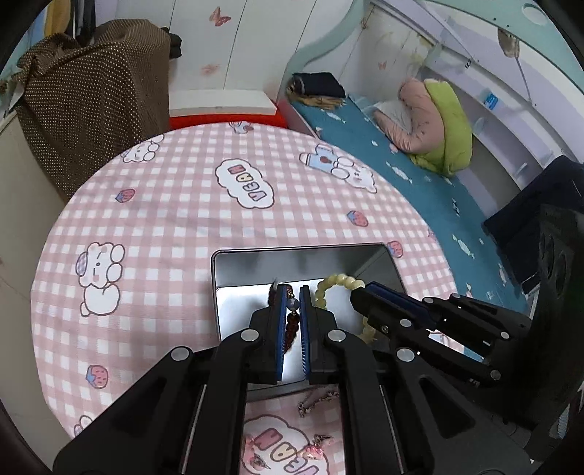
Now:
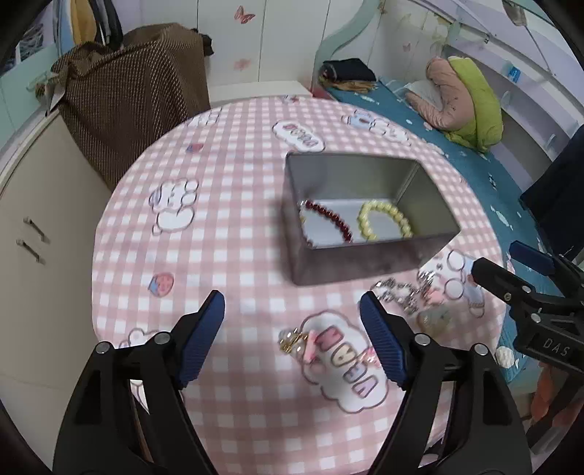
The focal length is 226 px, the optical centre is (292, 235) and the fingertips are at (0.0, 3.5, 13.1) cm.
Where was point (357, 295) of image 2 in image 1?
[296, 398]
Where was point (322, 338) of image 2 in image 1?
[260, 439]
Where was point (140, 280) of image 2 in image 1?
[77, 367]
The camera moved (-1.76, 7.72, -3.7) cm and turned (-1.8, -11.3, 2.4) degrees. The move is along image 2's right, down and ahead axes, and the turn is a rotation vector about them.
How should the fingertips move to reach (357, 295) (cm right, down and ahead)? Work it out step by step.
Match in image 1: (296, 398)
Lens distortion: too large to triangulate
Depth ≈ 18.9 cm
Right of the camera ≈ 5.7 cm
Down from the camera ≈ 5.4 cm
Offset = (right, down, depth) − fingertips = (5.7, 5.4, 18.9) − (0.0, 3.5, 13.1) = (5.7, 1.9, 5.8) cm
Between the fingers? no
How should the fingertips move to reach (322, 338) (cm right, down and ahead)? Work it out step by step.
Match in image 1: (260, 439)
Lens distortion: too large to triangulate
Depth ≈ 16.6 cm
Right of the camera ≈ 2.4 cm
Down from the camera ≈ 8.3 cm
Offset = (right, down, depth) − fingertips = (2.4, 8.3, 16.6) − (0.0, 3.5, 13.1) = (2.4, 4.8, 3.5) cm
Between the fingers? no
